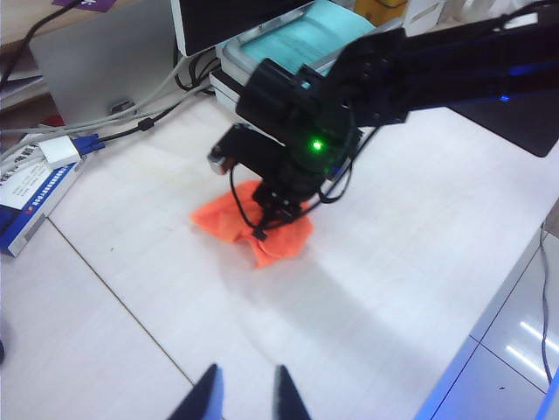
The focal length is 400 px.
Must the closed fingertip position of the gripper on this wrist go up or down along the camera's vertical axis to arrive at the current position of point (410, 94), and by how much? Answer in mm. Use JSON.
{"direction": "up", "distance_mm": 126}

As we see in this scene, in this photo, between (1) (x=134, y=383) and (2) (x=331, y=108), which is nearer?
(2) (x=331, y=108)

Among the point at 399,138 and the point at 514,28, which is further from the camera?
the point at 399,138

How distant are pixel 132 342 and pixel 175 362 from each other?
0.06m

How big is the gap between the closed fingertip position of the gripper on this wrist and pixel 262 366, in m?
0.37

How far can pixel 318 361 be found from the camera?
0.44m

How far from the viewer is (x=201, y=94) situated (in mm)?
709

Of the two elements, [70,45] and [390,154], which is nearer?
[70,45]

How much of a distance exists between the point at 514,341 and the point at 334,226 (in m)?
1.05

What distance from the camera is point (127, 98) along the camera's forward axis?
25.43 inches

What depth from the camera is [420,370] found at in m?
0.45

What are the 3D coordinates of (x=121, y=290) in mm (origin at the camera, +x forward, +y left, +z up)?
(476, 197, -94)

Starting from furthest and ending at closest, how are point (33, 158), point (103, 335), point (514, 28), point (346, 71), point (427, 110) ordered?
point (427, 110) → point (33, 158) → point (103, 335) → point (346, 71) → point (514, 28)

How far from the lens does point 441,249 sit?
548 millimetres

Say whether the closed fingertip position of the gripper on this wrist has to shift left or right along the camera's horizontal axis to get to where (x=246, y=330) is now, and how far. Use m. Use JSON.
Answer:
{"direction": "left", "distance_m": 0.037}

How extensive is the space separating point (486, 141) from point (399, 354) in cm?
43.1

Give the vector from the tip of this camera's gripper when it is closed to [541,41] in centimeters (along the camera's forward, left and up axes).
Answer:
(15.7, -17.1, 14.5)

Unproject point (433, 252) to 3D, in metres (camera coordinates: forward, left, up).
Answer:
(0.544, -0.201, -0.057)

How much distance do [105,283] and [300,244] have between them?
0.795 ft

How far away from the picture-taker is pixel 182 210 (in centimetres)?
55.4

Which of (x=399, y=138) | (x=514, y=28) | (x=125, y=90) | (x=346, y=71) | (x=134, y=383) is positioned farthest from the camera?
(x=399, y=138)

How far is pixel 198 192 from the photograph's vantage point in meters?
0.58

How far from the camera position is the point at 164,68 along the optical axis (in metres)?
0.66

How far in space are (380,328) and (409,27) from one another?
0.65m

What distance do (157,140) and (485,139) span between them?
1.823 ft

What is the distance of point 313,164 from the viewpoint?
0.39 m

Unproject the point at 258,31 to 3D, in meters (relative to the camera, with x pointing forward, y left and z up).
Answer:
(0.659, 0.046, 0.298)
